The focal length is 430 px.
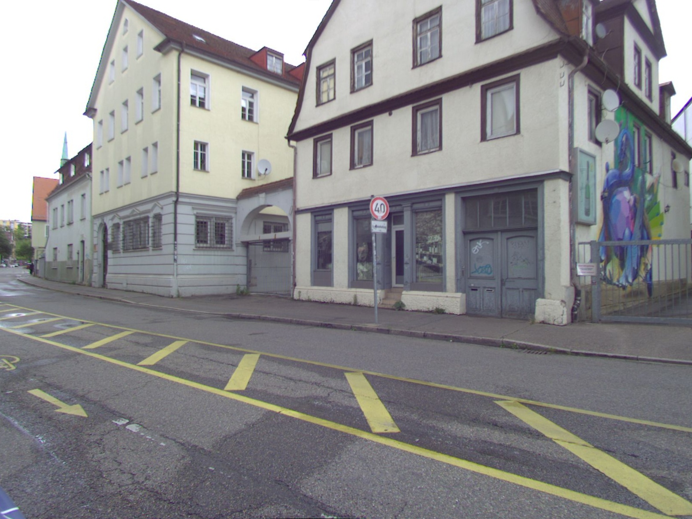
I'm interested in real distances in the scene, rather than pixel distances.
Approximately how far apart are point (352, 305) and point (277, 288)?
12.9 ft

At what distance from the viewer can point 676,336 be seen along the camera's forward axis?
883cm

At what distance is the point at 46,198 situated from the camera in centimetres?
2375

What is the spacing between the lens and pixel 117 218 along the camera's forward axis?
17.9 meters

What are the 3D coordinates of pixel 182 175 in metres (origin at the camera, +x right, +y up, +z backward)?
(-7.70, 3.85, -19.78)

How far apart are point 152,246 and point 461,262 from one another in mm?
13731

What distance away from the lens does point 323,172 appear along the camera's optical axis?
48.7ft

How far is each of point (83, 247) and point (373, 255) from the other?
1520 cm

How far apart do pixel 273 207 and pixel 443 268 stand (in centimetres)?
734

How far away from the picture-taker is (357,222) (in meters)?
13.9

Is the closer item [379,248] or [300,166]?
[379,248]

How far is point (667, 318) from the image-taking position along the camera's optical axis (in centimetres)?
1049

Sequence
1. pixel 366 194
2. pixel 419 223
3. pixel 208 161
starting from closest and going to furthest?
pixel 419 223 → pixel 366 194 → pixel 208 161

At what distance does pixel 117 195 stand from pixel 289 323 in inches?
472

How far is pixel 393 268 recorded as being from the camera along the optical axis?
43.0 feet

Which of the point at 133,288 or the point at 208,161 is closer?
the point at 133,288

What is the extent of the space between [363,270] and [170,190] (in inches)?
427

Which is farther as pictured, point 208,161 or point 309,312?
point 208,161

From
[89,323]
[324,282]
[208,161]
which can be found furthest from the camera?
[208,161]

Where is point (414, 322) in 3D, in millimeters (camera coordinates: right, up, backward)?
(1578, -1423, -10144)

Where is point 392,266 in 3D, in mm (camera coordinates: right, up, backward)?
(1403, -207, -13443)

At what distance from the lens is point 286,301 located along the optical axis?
14.4 meters

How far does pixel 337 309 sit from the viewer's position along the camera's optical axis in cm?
1227
